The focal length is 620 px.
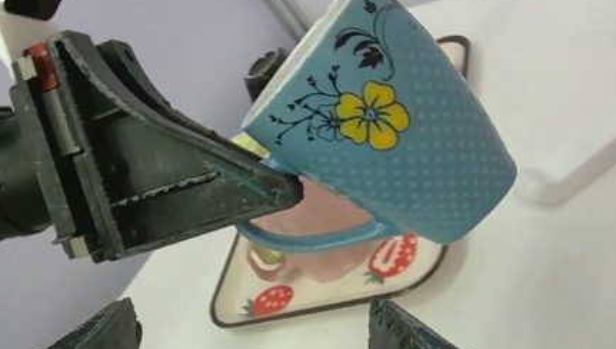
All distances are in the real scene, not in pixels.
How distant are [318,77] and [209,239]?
1.812 ft

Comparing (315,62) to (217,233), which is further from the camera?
(217,233)

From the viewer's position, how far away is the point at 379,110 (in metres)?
0.243

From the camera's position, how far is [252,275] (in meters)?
0.648

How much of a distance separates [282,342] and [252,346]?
1.47 inches

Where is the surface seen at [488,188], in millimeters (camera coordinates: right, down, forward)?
(74, 6, 264)

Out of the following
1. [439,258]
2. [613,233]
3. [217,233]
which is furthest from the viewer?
[217,233]

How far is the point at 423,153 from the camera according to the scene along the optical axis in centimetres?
25.1

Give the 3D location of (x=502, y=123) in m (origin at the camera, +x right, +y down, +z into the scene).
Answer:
(0.176, -0.044, 0.587)

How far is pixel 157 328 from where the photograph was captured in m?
0.691

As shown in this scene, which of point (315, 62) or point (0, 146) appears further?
point (0, 146)

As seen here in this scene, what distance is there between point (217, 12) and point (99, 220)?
73.7 centimetres

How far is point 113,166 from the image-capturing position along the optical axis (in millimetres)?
274

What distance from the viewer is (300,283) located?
1.930ft

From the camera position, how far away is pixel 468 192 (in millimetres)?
261

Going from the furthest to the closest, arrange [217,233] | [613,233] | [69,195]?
[217,233], [613,233], [69,195]

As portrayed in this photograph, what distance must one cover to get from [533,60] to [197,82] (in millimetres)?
495

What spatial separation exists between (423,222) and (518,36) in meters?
0.462

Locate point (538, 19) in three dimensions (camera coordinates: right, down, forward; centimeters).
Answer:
(23.2, -15.5, 67.0)

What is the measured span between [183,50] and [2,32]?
2.188ft

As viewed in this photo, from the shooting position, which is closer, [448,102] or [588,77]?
[448,102]

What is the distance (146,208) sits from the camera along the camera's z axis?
10.90 inches

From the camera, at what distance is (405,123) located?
246mm
